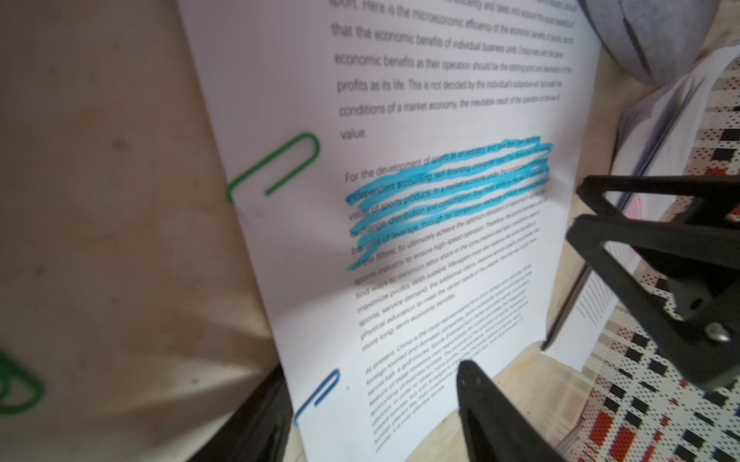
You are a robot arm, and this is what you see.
- Along the line the hand is pointing, how far ahead of the fingertips does the blue paperclip near (335, 372) lie in millimetres?
- 10 millimetres
- Distance between end-effector fingertips and the green paperclip near (286, 146)?
(1) 47 millimetres (2) 79 millimetres
- 2
- Which way is the blue paperclip near (335, 372), left or right of the gripper jaws?
(1) right (2) left
- 2
